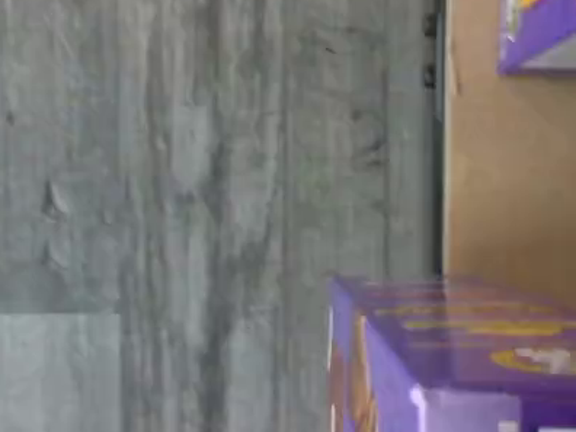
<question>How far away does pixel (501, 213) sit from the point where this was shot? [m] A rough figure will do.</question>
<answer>It's 0.33 m away.</answer>
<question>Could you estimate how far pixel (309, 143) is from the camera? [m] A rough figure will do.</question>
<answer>The depth is 0.40 m.</answer>
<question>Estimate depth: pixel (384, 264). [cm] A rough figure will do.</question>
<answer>It's about 41 cm away.</answer>
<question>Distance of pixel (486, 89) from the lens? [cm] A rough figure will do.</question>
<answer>It's 33 cm away.</answer>
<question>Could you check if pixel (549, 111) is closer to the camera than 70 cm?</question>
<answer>yep</answer>
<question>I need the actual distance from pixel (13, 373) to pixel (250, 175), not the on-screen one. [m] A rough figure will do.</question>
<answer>My estimate is 0.14 m.</answer>
